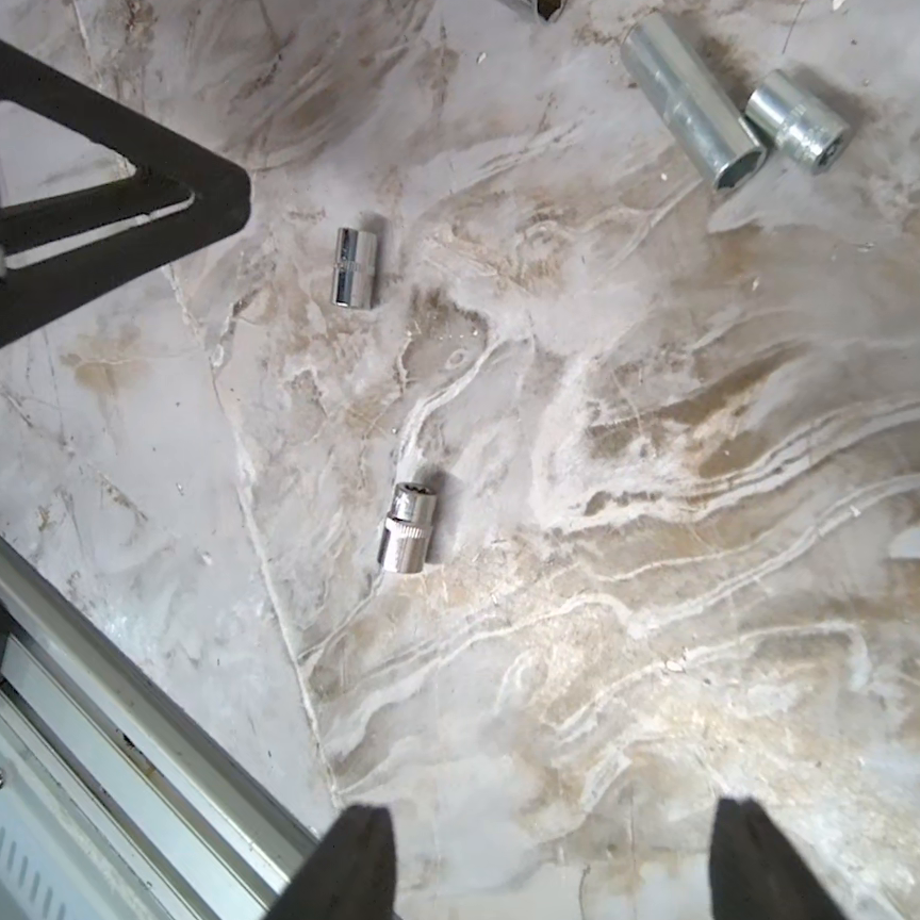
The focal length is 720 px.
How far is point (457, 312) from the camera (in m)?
0.240
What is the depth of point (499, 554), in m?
0.234
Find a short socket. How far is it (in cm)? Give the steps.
Position in the image: (410, 522)
Edge pixels: (398, 572), (416, 484)
Size in the image = sqrt((416 - 398)^2 + (572 - 484)^2) = 90 px
Real size ≈ 2.8 cm
Distance from the camera = focal length * real size / size in the image = 720 * 2.8 / 90 = 22.4 cm
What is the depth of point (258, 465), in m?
0.283
